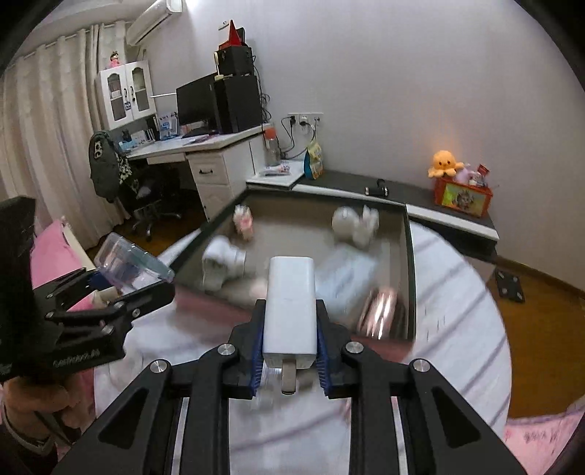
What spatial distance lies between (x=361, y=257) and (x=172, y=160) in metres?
1.474

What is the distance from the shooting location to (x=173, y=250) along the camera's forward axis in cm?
36.9

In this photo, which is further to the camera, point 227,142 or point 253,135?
point 253,135

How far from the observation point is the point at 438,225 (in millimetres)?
903

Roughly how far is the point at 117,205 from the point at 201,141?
1589 millimetres

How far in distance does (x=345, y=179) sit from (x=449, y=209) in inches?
25.31

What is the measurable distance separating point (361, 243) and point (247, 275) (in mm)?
168

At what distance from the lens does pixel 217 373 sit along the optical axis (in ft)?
0.208

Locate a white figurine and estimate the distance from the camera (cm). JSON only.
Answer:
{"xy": [354, 225], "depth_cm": 31.8}

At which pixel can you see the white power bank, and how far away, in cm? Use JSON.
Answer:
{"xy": [290, 311], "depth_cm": 9.2}

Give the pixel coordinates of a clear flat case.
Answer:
(342, 281)

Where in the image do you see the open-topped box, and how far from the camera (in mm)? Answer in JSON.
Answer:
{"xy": [409, 255], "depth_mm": 235}

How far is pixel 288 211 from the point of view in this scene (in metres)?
0.391

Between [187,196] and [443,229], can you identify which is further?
[187,196]

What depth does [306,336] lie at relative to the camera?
0.084m

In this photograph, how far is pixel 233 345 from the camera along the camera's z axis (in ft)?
0.253

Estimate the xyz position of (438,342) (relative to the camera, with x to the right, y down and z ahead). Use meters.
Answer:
(0.164, 0.100, 0.192)

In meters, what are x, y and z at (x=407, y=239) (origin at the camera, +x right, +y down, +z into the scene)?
(0.154, -0.014, 0.263)

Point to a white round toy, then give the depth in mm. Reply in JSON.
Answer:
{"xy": [221, 264], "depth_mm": 272}

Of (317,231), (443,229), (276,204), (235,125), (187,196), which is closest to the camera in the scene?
(317,231)

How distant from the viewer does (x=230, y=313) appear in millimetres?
220

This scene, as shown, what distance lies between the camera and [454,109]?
2.575 ft

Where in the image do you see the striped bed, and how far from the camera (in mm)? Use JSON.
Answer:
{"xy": [456, 292], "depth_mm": 235}
